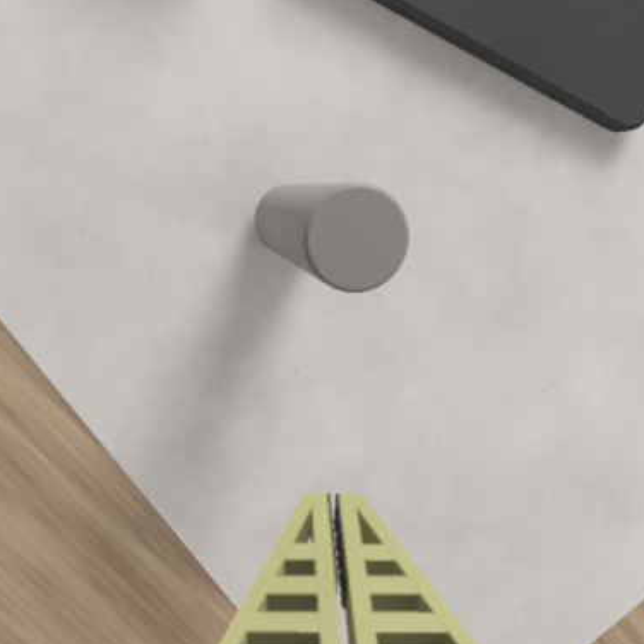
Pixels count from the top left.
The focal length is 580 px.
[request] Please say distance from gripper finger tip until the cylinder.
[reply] Around 55 millimetres, I'd say.
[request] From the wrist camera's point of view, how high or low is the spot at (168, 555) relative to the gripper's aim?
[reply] Offset is 99 millimetres down.
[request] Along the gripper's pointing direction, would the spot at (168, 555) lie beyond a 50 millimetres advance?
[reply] Yep.
